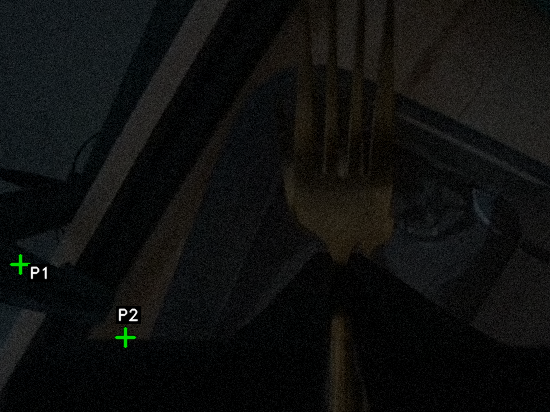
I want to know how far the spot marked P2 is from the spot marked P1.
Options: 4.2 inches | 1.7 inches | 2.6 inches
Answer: 2.6 inches
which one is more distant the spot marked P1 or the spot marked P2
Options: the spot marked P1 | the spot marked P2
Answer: the spot marked P2
